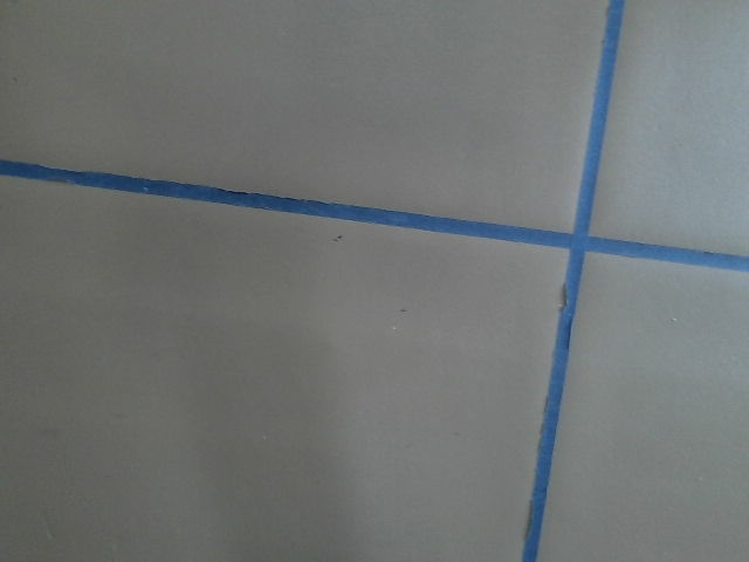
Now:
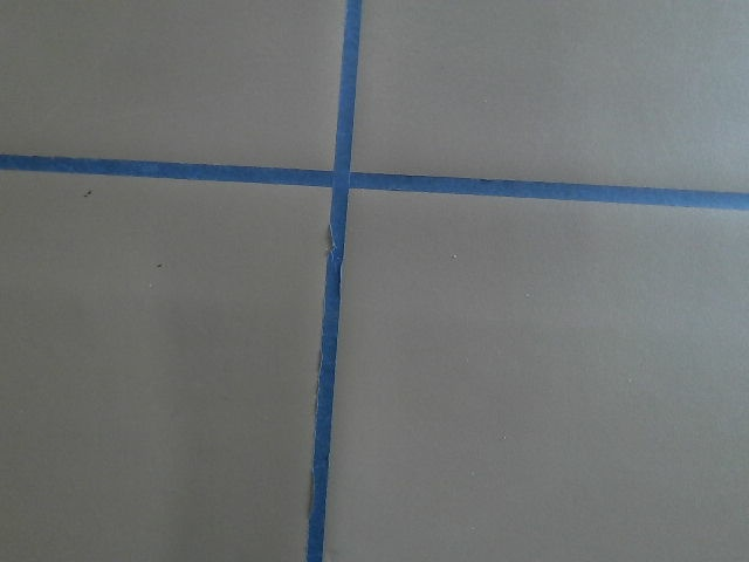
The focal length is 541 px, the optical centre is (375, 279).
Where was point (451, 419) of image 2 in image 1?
[656, 462]
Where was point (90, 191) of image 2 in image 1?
[341, 236]
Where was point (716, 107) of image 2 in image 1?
out of view
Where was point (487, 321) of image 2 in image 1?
[696, 378]
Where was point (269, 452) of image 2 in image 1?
[494, 483]
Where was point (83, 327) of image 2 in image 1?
[328, 363]
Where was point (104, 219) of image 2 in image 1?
[353, 264]
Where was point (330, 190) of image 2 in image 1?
[568, 251]
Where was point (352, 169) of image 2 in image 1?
[590, 233]
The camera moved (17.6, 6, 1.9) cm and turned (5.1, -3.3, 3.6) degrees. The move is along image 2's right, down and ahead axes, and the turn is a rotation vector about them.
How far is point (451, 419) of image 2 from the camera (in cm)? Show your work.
Match in image 1: (656, 462)
Lens distortion: small
With the camera's turn undone = (656, 462) rotated by (-5.1, 3.3, -3.6) degrees = (721, 504)
Shift in x = 721 - 451 = 270 px
Pixels from centre = 721 - 375 = 346 px
Depth = (focal length · move right - pixels from centre · move ahead) / shift = (541 · 17.6 - 346 · 1.9) / 270 = (9521.6 - 657.4) / 270 = 8864.2 / 270 = 32.8 cm
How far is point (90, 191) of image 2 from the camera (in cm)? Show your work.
Match in image 1: (341, 236)
Lens distortion: small
With the camera's turn undone = (341, 236) rotated by (-5.1, 3.3, -3.6) degrees = (371, 285)
Shift in x = 371 - 90 = 281 px
Pixels from centre = 371 - 375 = -4 px
Depth = (focal length · move right - pixels from centre · move ahead) / shift = (541 · 17.6 - (-4) · 1.9) / 281 = (9521.6 - (-7.6)) / 281 = 9529.2 / 281 = 33.9 cm
